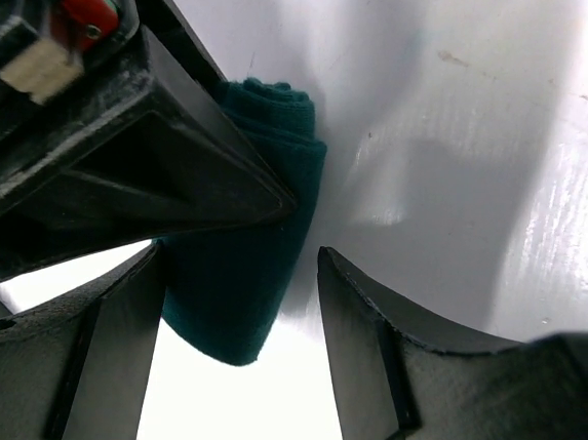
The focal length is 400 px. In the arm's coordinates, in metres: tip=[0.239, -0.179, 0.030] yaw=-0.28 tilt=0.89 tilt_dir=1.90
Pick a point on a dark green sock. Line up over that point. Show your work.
Dark green sock: at (222, 305)
Going straight down, the gripper lands at: (242, 253)
Gap right in the image ≈ 0.005 m (measured parallel to the ground, though from here the point appears left of the landing spot)
Gap up in the image ≈ -0.013 m
Image right, in the arm's axes = (cos(yaw), sin(yaw)) = (cos(-0.28), sin(-0.28)) = (0.961, -0.276)
Image up, in the arm's axes = (-sin(yaw), cos(yaw)) = (0.276, 0.961)
Move = gap right × image right + gap up × image up = 0.005 × (0.961, -0.276) + (-0.013) × (0.276, 0.961) = (0.001, -0.014) m
Goal = tip + move = (0.239, -0.179) + (0.001, -0.014) = (0.240, -0.193) m
Distance to move = √(0.001² + (-0.014)²) = 0.014 m
Lined up already (within 0.02 m)? 0.014 < 0.02, so yes
